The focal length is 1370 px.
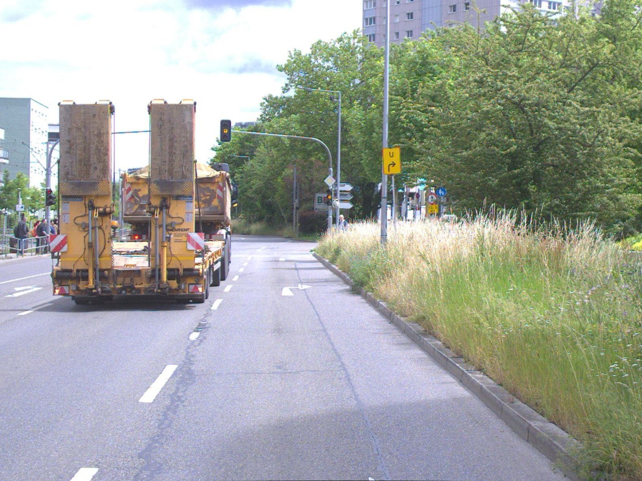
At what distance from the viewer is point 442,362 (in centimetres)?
1446

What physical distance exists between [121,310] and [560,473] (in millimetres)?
16321

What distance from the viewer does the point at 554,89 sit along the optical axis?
31.4m

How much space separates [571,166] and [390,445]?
24.9 meters

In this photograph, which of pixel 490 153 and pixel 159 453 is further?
pixel 490 153

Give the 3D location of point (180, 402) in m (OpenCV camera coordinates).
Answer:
(-1.18, 1.34, 11.51)

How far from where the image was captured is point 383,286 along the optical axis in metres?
25.8

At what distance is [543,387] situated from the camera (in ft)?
32.2

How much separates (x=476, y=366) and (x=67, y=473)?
529cm

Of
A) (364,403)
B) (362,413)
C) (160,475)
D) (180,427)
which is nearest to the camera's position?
(160,475)

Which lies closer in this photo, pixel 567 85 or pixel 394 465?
pixel 394 465

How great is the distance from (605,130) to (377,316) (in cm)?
1145

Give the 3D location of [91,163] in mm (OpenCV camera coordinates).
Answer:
(-3742, -1251, 22500)

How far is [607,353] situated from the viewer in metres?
9.49

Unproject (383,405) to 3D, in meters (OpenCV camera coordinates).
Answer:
(0.52, 1.35, 11.34)

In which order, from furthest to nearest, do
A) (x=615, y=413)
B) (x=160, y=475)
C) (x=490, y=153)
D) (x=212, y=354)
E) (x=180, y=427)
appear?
(x=490, y=153) → (x=212, y=354) → (x=180, y=427) → (x=160, y=475) → (x=615, y=413)

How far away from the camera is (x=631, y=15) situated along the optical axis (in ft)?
190

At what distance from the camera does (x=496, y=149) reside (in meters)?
31.8

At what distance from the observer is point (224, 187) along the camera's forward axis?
3371 centimetres

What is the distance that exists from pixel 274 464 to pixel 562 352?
271cm

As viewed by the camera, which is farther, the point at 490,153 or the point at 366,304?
the point at 490,153

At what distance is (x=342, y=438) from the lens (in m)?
9.58

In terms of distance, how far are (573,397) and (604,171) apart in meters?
25.2
